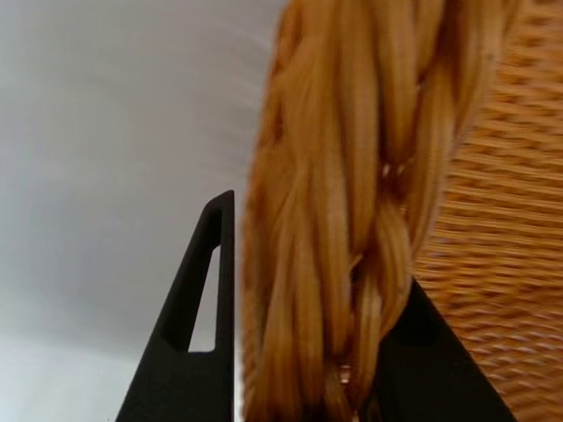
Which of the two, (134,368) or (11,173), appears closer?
(11,173)

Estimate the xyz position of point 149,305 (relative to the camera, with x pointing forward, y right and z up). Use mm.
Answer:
(195, -57, -41)

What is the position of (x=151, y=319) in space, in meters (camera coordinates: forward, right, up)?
(0.199, -0.058, -0.048)

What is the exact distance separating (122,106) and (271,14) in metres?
0.058

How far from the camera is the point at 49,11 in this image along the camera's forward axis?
13.3 cm

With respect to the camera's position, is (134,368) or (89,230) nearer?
(89,230)

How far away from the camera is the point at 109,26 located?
140 mm

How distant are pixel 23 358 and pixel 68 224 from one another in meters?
0.071

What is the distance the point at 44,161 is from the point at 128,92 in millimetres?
38

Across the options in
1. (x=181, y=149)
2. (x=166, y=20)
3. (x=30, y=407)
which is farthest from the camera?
(x=30, y=407)

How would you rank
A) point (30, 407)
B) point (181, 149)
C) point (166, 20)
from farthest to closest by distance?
point (30, 407) > point (181, 149) > point (166, 20)

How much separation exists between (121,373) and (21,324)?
0.170ft

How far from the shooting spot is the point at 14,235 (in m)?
0.163

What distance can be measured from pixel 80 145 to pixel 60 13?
0.042 metres

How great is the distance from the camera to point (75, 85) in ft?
0.476

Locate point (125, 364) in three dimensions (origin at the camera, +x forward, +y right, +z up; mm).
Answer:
(207, -73, -71)

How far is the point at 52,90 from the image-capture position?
144 mm

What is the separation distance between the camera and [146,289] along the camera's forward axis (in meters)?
0.190

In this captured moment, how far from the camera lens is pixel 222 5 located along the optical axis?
14.7 cm

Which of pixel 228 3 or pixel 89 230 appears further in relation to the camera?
pixel 89 230

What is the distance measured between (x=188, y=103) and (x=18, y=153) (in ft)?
0.197

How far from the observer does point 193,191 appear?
0.175m

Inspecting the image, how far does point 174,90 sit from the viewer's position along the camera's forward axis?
15.5 cm
